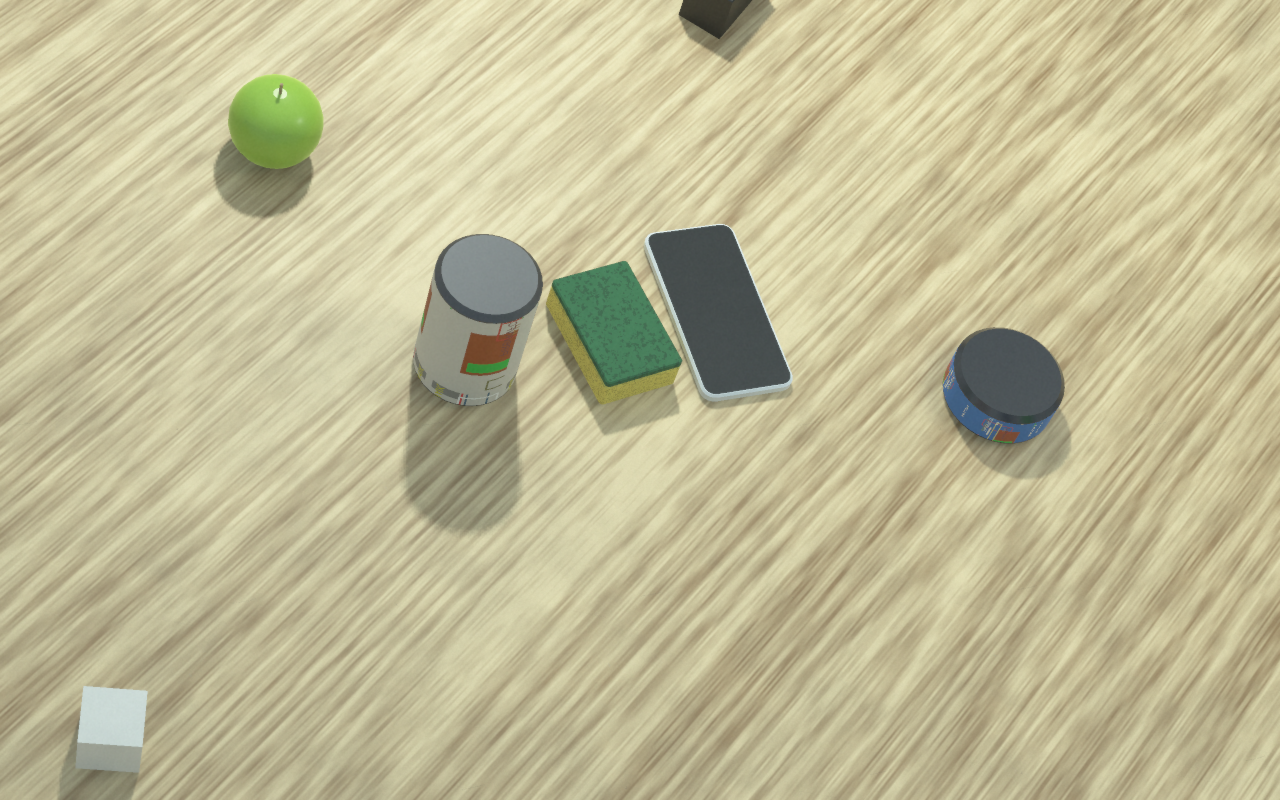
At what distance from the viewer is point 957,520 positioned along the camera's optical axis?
182.5cm

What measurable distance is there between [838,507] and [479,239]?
0.320m

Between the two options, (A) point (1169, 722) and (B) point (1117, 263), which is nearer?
(A) point (1169, 722)

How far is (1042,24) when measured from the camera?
212.2 centimetres

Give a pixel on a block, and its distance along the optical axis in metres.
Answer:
[111, 729], 1.558 metres

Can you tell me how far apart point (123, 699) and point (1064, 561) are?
67.5cm

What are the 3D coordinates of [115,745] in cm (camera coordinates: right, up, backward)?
(-31.9, -21.0, -155.3)

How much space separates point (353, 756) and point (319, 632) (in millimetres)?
91

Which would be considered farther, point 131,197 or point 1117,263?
point 1117,263

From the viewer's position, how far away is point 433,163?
190.2 centimetres

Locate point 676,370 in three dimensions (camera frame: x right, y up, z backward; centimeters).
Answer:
(2.6, 2.1, -182.0)

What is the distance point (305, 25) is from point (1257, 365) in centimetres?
77.6

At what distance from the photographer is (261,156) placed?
1.832 meters

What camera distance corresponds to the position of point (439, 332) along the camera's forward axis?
5.678ft

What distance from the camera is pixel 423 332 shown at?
1.756 m

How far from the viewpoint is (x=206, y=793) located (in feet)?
5.208

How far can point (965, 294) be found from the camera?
1943 millimetres
